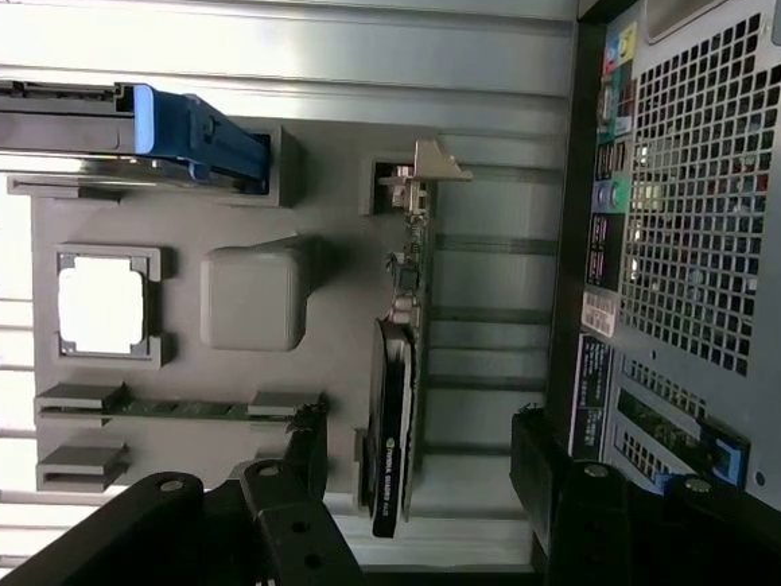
Query: Moving the raised grey block at (249, 298) toward the gpu: is that a move to the left or to the right in this view?
[A] left
[B] right
Result: [B]
Query: Does moving the gpu to where the raised grey block at (249, 298) is mean moving it farther from the camera or closer to the camera?
[A] farther
[B] closer
Result: [B]
Query: To reach the raised grey block at (249, 298) in this image, which way should the gpu go vertically?
[A] up
[B] down
Result: [A]
Query: Would a 0.01 m gap between the fingers be too small for the raised grey block at (249, 298)?
[A] Yes
[B] No
Result: [A]
